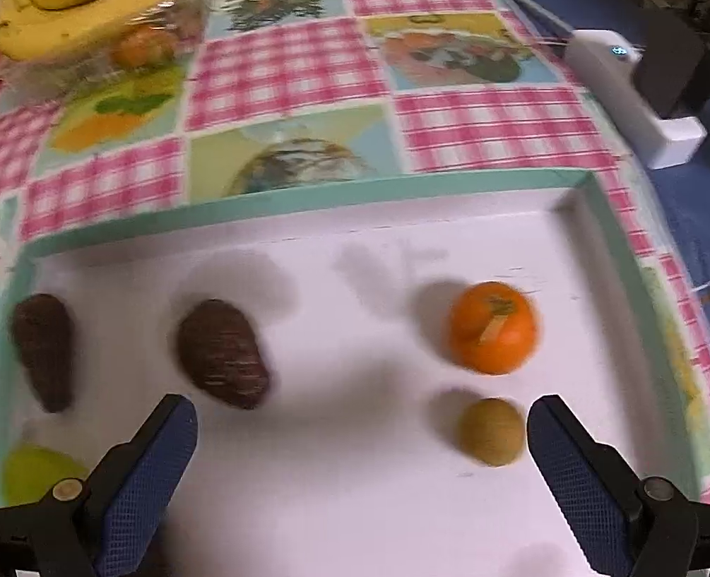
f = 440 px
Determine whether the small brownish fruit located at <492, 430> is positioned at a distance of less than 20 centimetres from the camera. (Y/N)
Y.
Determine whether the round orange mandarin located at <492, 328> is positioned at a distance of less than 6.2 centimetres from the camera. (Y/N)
N.
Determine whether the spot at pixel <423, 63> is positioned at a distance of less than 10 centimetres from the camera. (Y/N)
N.
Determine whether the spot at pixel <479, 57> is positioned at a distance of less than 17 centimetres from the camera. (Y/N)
N.
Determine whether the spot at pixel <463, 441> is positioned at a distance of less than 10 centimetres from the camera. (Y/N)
N.
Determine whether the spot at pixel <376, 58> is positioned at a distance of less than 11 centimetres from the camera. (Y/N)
N.
